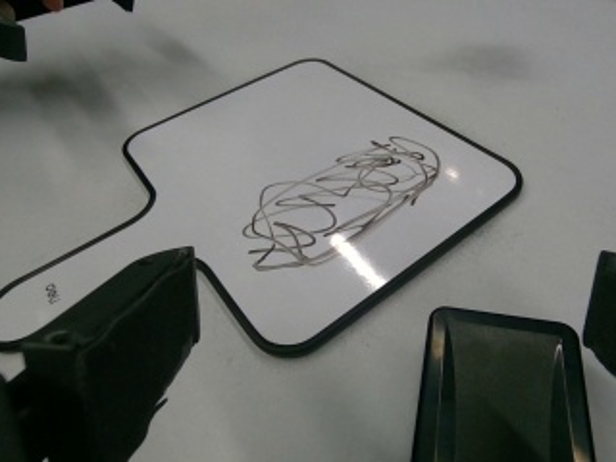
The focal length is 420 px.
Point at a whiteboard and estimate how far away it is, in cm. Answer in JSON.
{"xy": [230, 164], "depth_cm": 25.0}
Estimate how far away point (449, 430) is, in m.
0.122
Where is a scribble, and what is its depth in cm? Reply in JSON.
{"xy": [341, 203], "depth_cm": 21.8}
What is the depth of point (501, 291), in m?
0.180
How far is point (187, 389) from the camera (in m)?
0.163
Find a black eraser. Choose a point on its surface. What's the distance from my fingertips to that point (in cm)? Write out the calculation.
Where the fingertips would meet: at (380, 255), depth ≈ 11.2 cm
Black eraser: at (503, 391), depth ≈ 12.7 cm
Forward = object depth - fingertip depth = 12.7 - 11.2 = 1.5 cm
Right of the fingertips ≈ 3.9 cm
Down from the fingertips ≈ 4.3 cm
Total distance = √(forward² + right² + down²) = √(1.5² + 3.9² + 4.3²) = 6.0 cm
